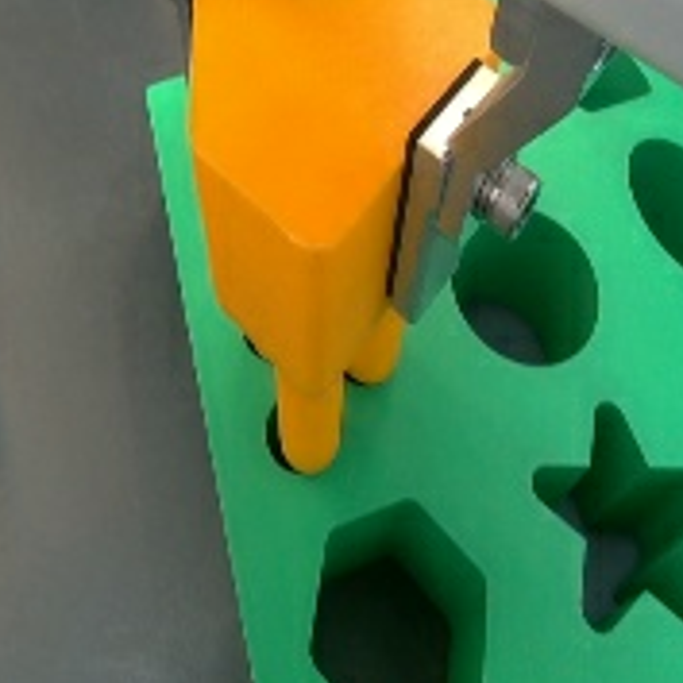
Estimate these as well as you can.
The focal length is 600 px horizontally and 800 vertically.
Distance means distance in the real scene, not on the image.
- the spot at 140,314–the spot at 360,82 distance: 176 mm
- the spot at 98,530 distance to camera: 227 mm
- the spot at 59,133 distance from lens: 302 mm
- estimated depth of the spot at 360,82: 118 mm
